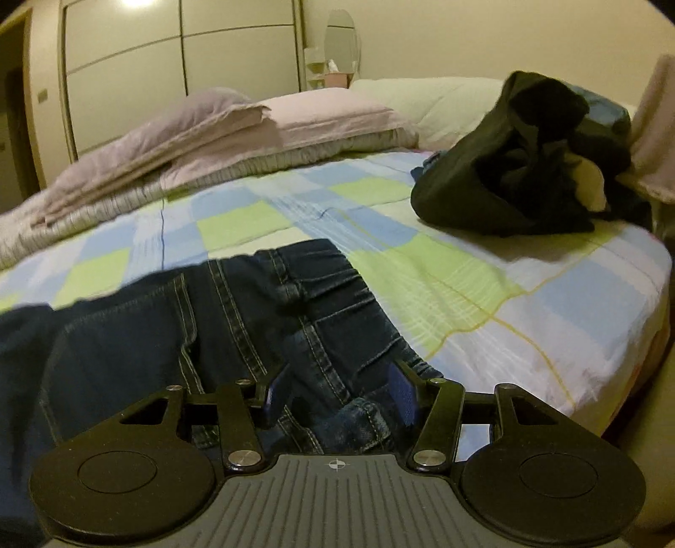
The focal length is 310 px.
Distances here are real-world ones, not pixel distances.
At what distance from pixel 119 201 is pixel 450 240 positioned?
798mm

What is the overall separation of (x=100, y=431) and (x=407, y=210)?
491 mm

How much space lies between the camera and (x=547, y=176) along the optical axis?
0.308m

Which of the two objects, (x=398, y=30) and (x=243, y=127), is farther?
(x=398, y=30)

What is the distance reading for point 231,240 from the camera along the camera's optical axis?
1.428ft

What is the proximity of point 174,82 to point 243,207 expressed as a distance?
206.3cm

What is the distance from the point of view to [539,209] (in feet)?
1.099

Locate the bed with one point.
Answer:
(527, 295)

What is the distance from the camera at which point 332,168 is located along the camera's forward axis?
75.4 centimetres

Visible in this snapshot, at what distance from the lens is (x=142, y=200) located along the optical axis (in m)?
0.695

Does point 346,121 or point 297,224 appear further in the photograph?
point 346,121

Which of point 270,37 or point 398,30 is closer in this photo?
point 398,30

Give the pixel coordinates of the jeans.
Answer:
(236,320)

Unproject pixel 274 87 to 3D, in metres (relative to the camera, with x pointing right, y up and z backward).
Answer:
(-0.443, 1.611, -2.018)

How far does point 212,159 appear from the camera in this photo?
2.319ft

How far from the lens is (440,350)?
0.227 m

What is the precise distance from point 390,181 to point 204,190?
434 millimetres

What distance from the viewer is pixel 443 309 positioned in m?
0.264

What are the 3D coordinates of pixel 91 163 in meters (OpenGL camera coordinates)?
(-0.707, 0.396, -0.669)
